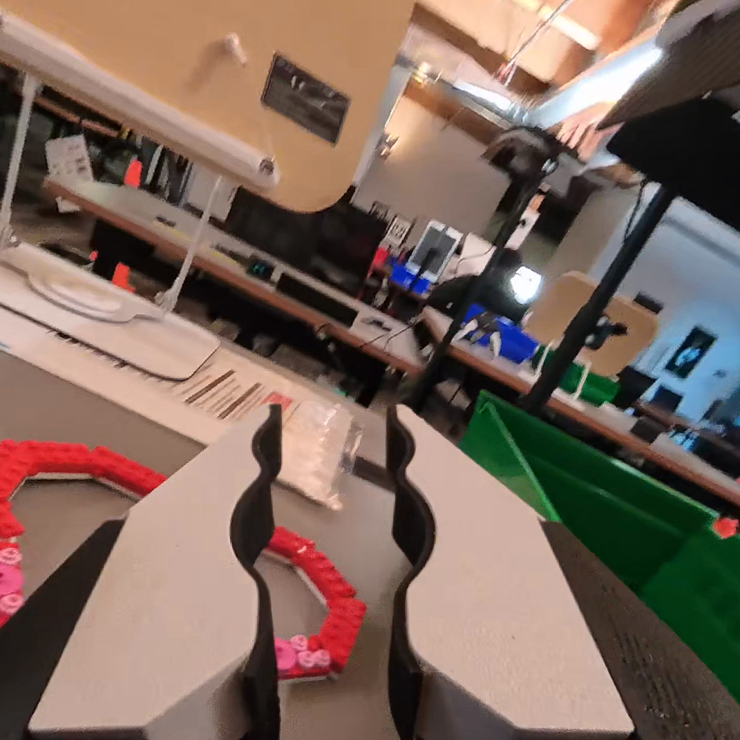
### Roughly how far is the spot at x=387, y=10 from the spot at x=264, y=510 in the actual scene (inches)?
20.4 inches

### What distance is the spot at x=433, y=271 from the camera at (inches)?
144.9 inches

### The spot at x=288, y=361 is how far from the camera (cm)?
348.9 centimeters

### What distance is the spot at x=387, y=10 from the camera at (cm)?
51.5 centimeters

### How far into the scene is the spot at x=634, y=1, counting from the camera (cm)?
528.9 centimeters

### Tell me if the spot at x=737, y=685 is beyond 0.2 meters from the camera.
yes

